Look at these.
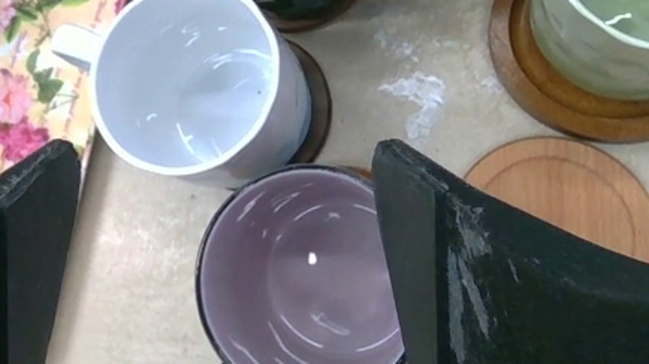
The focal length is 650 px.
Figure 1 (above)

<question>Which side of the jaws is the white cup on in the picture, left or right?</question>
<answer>left</answer>
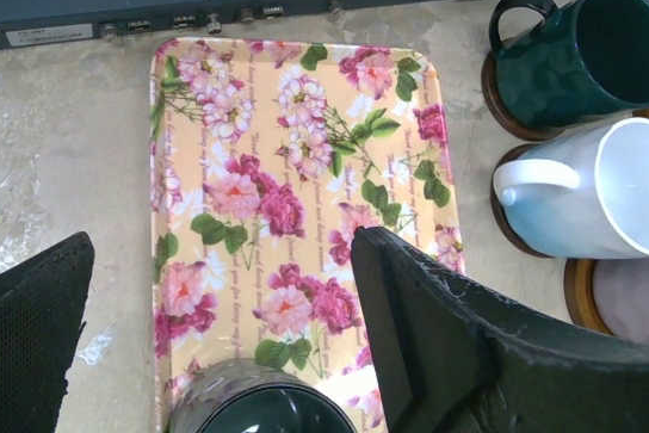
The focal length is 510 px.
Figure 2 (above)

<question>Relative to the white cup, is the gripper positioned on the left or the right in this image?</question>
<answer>left</answer>
